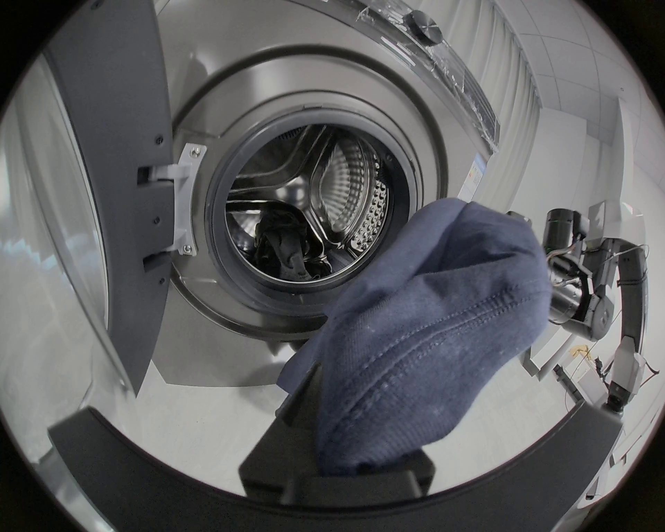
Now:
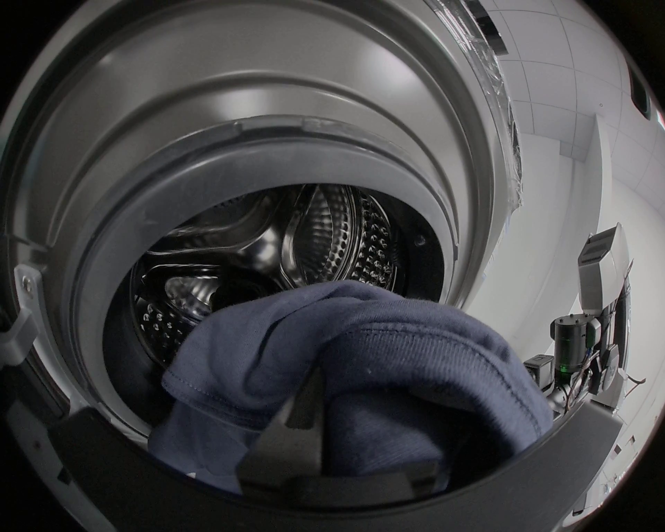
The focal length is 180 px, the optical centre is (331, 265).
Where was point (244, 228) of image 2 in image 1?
[282, 174]
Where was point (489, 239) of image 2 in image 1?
[445, 165]
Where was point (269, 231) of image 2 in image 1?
[300, 177]
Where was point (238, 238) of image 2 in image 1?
[277, 180]
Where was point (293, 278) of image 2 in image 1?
[319, 216]
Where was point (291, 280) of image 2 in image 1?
[317, 217]
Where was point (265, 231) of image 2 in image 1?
[297, 177]
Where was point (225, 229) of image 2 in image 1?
[269, 174]
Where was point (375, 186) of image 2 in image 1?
[341, 123]
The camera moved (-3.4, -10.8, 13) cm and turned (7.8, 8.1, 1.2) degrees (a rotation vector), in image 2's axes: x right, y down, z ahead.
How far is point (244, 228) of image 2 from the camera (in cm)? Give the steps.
Match in image 1: (282, 174)
Lens distortion: too large to triangulate
Estimated depth: about 30.2 cm
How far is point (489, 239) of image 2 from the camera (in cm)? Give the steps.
Match in image 1: (445, 165)
Lens distortion: too large to triangulate
Estimated depth: about 16.9 cm
